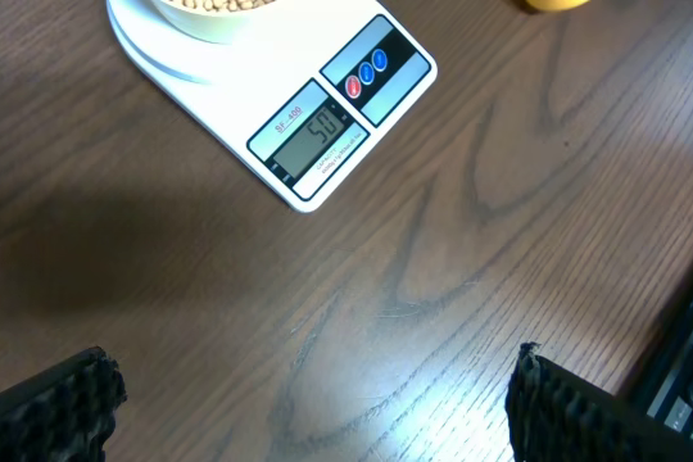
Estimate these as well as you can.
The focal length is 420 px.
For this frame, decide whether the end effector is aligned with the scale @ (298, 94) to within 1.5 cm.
No

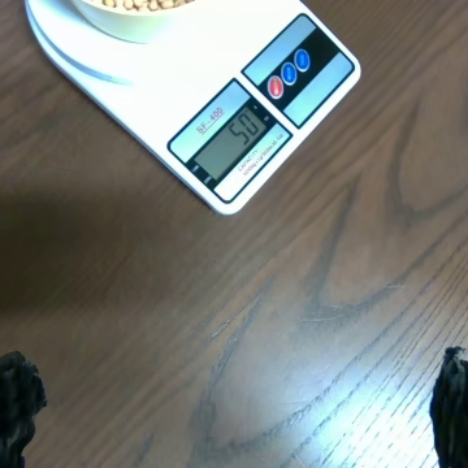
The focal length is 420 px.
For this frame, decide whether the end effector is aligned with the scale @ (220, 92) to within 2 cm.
No

